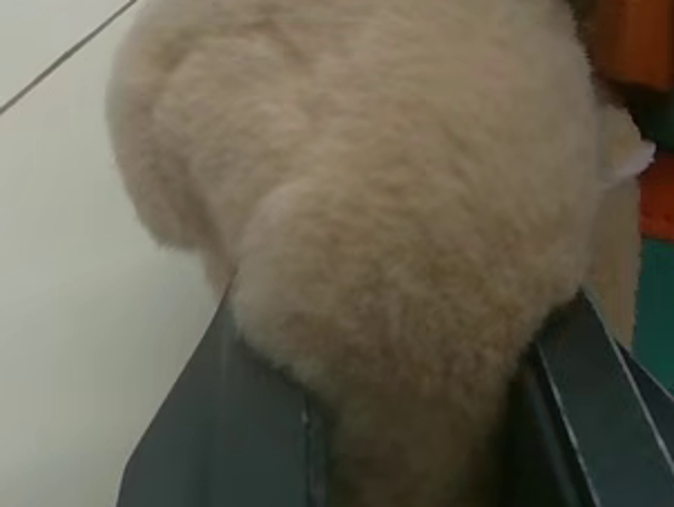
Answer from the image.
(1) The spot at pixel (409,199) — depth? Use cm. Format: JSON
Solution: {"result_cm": 6.6}
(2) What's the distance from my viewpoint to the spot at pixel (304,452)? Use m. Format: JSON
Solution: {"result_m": 0.060}
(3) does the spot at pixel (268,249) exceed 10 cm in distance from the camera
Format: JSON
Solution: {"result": false}
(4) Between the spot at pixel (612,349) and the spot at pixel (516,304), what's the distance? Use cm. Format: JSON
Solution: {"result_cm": 0.8}
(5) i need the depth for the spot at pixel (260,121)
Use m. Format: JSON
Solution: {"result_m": 0.076}
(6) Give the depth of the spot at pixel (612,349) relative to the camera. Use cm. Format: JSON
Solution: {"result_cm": 6.8}
